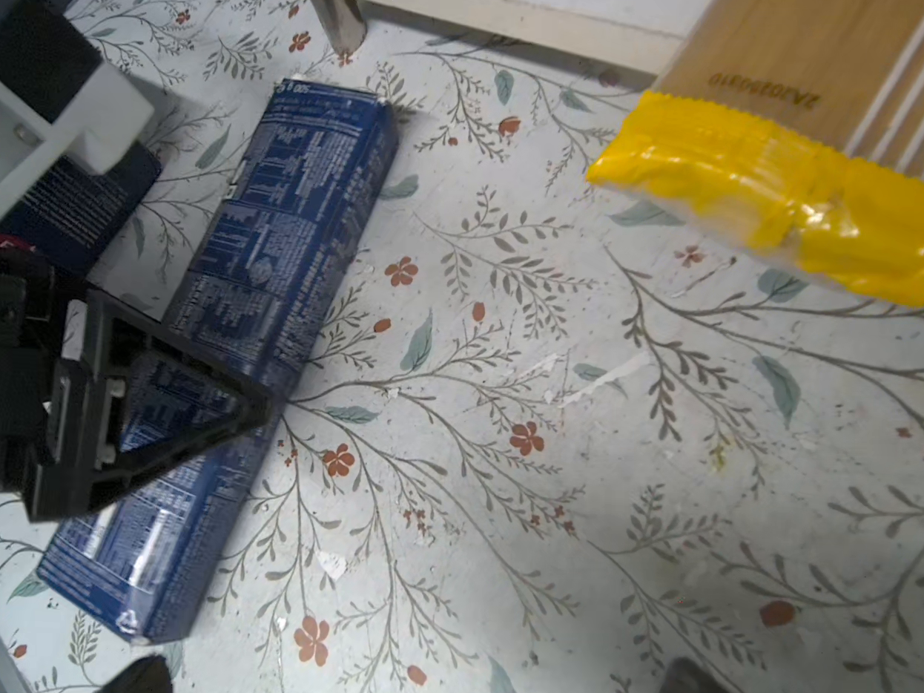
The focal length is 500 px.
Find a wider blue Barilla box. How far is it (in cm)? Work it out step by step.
Position in the image: (130, 559)
Opposite edges: (101, 622), (365, 91)
Apparent size = sqrt((365 - 101)^2 + (622 - 91)^2) = 593 px
Actual size: about 27.0 cm
Distance from the camera = focal length * actual size / apparent size = 500 * 27.0 / 593 = 22.8 cm
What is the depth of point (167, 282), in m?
0.306
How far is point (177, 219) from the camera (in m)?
0.321
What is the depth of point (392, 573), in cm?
21.4
